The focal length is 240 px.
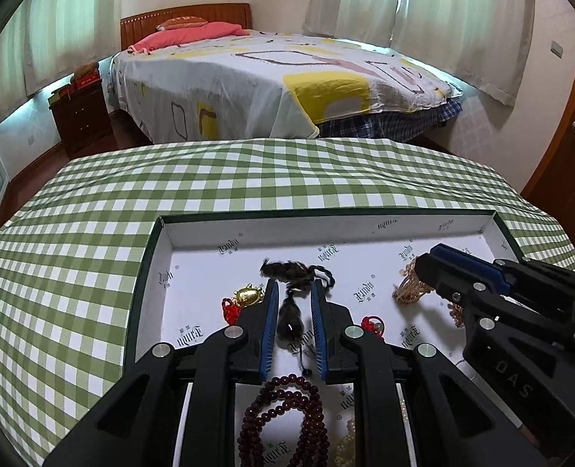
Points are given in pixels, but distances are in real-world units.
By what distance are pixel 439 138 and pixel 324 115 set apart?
140.2 centimetres

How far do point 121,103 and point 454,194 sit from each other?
5.684 feet

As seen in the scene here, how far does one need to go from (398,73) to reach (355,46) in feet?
2.591

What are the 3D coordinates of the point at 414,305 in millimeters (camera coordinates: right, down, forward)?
(96, 55, 155)

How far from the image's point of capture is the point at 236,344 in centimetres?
7.3

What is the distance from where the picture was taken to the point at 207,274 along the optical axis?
6.42 inches

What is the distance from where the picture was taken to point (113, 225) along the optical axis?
185 mm

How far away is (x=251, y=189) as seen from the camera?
0.731 feet

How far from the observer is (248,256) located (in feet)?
0.573

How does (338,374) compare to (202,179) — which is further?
(202,179)

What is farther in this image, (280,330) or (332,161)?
(332,161)

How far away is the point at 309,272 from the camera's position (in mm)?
166

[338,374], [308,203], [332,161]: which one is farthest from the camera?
[332,161]

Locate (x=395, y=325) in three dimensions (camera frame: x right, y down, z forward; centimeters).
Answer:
(7.5, 6.5, 14.5)

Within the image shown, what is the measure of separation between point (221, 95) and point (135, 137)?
137.8 centimetres

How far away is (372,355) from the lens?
0.065 metres

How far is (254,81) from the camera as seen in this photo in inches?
12.52

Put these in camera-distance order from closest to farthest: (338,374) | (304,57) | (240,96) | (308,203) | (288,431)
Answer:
(338,374) < (288,431) < (308,203) < (240,96) < (304,57)

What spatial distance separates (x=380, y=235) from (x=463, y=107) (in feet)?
5.054

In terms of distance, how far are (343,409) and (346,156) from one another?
294mm

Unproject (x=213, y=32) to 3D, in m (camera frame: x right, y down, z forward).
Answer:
(-0.582, -1.510, 1.242)

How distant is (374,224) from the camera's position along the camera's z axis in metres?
0.180

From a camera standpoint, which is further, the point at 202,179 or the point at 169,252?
the point at 202,179
